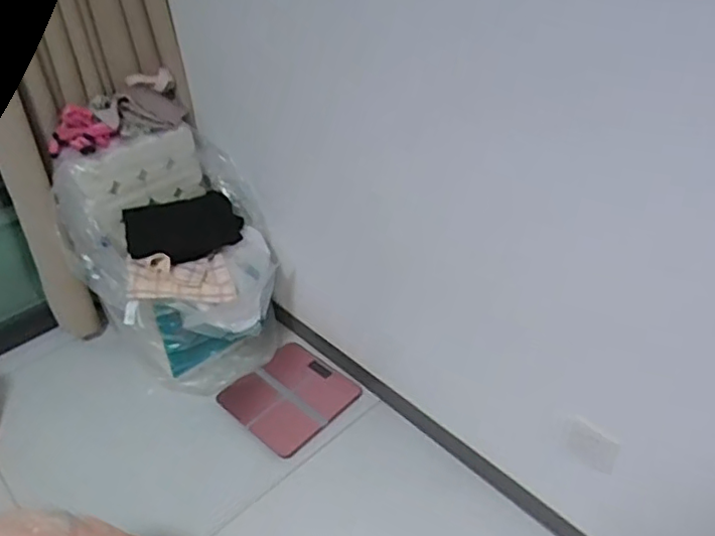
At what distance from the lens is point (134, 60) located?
4.979ft

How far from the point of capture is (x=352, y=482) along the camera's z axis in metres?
1.363

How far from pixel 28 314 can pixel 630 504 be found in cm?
161.6

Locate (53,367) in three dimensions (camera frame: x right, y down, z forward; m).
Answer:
(-0.869, 0.284, 1.741)

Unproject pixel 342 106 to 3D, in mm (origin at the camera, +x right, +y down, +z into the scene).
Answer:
(-27, -296, 1114)

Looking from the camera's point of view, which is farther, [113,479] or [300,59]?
[113,479]

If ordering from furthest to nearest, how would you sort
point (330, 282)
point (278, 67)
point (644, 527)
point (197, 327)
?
point (330, 282)
point (197, 327)
point (278, 67)
point (644, 527)

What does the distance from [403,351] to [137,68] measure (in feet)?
3.169

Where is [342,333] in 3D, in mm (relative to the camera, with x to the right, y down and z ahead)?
(-38, 170, 1569)

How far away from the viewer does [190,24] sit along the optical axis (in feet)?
4.377

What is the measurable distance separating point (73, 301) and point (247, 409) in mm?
579

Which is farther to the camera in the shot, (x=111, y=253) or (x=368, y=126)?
(x=111, y=253)

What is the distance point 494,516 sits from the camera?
51.49 inches

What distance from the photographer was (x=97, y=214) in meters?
1.437

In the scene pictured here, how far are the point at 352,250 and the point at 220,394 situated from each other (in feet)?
1.697

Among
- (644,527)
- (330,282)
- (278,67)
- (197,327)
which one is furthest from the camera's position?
(330,282)

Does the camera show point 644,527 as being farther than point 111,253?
No

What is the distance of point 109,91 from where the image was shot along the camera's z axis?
152.1 cm

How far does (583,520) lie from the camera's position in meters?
1.160

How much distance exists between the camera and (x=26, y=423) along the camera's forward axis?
1655 mm

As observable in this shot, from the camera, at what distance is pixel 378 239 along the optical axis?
4.444ft

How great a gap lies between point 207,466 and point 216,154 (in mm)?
784

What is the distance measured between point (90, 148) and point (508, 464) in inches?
46.54
